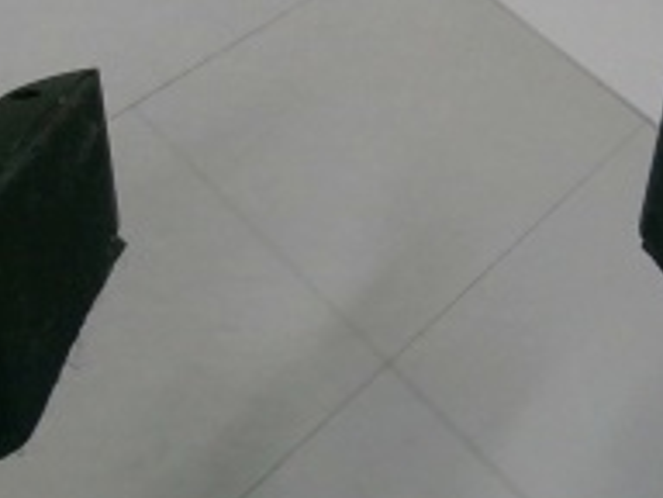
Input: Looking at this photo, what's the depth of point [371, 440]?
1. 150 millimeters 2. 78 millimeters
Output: 1. 150 millimeters
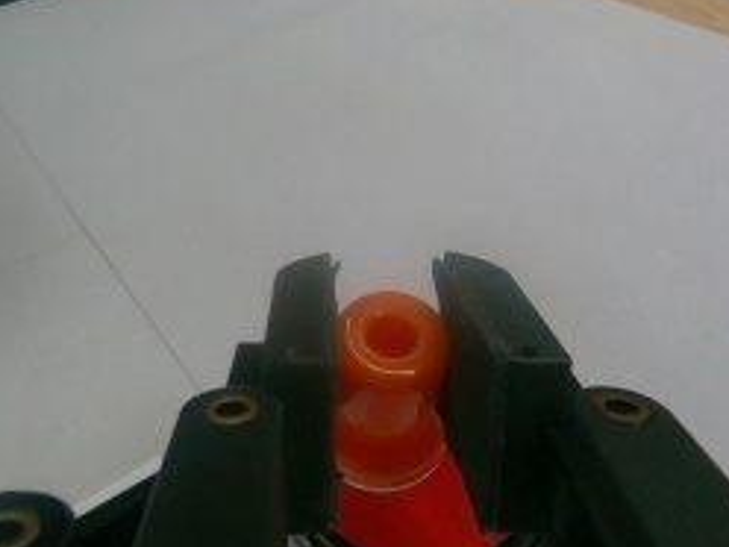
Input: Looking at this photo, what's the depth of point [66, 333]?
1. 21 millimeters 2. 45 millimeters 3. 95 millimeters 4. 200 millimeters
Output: 4. 200 millimeters
